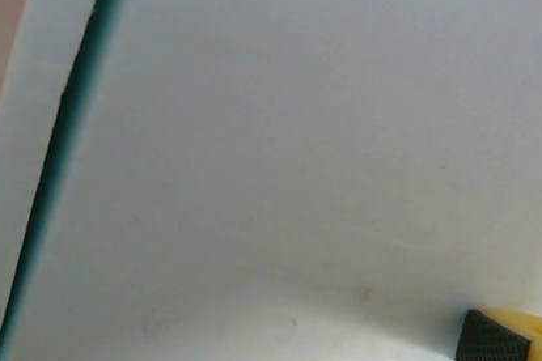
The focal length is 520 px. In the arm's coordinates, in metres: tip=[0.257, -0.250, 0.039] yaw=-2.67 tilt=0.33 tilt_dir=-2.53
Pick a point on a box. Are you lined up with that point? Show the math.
Box: pixel (320, 111)
Going straight down, the gripper lands at: (210, 329)
Offset right in the image ≈ 0.016 m
Offset up in the image ≈ 0.041 m
Image right, in the arm's axes = (cos(yaw), sin(yaw)) = (cos(-2.67), sin(-2.67)) = (-0.891, -0.454)
Image up, in the arm's axes = (-sin(yaw), cos(yaw)) = (0.454, -0.891)
Move = offset right · image right + offset up · image up = 0.016 · (-0.891, -0.454) + 0.041 · (0.454, -0.891) = (0.004, -0.044) m
Target = tip + move = (0.257, -0.250) + (0.004, -0.044) = (0.261, -0.294) m
Length of the move = √(0.004² + (-0.044)²) = 0.044 m
Lined up (within 0.02 m)? 0.044 ≥ 0.02, so no
